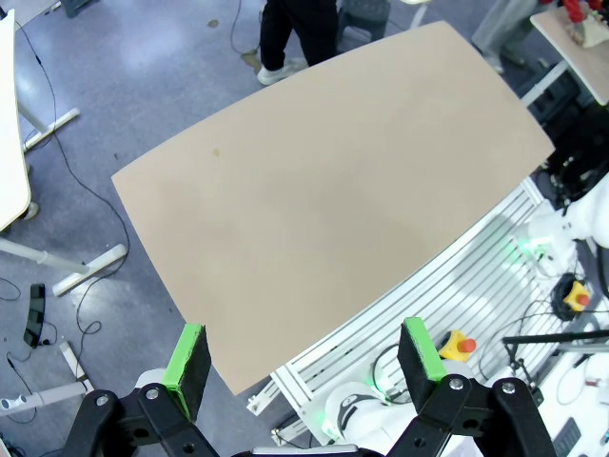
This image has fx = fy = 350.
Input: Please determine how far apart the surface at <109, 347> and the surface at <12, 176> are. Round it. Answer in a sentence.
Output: The distance from the surface at <109, 347> to the surface at <12, 176> is 107 centimetres.
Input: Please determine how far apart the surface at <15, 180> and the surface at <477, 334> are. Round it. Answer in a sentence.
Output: The distance from the surface at <15, 180> to the surface at <477, 334> is 142 centimetres.
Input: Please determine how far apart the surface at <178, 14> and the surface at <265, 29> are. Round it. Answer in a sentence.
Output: The distance from the surface at <178, 14> to the surface at <265, 29> is 106 centimetres.
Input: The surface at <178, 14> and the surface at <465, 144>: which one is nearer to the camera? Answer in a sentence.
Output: Depth-wise, of the surface at <178, 14> and the surface at <465, 144>, the nearer is the surface at <465, 144>.
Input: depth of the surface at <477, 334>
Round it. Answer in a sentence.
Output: From where the picture was taken, the surface at <477, 334> is about 89 centimetres away.
